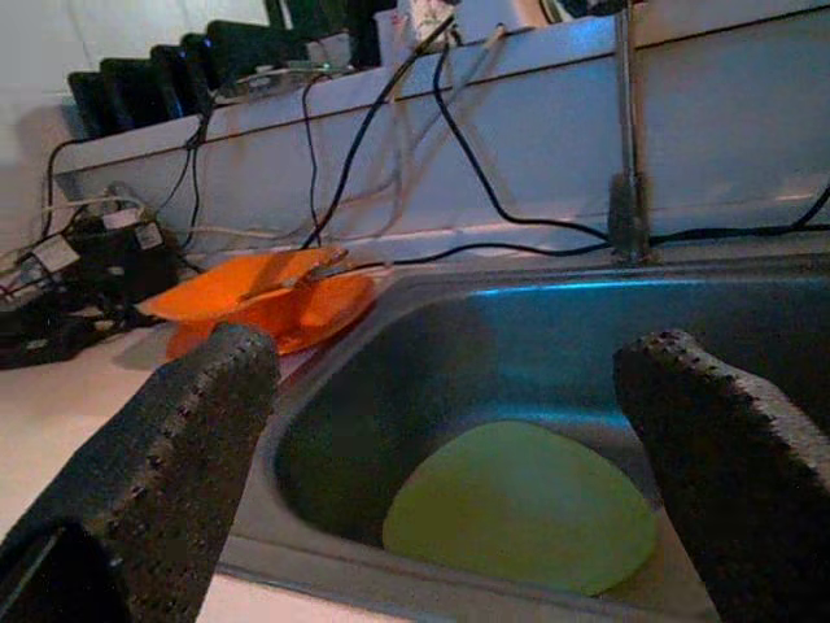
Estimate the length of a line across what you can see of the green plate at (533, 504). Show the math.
Physical span ≈ 22.7 cm
Endpoints: (410, 477), (656, 532)
Apparent span = √((656 − 410)² + (532 − 477)²) = 252 px
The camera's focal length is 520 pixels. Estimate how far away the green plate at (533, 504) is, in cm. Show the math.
Distance = focal length × physical span / apparent span = 520 × 22.7 / 252 = 46.8 cm
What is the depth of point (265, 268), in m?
0.61
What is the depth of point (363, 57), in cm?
65.0
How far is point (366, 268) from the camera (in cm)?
68.8
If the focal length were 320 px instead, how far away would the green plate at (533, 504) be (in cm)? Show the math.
Distance = focal length × physical span / apparent span = 320 × 22.7 / 252 = 28.8 cm
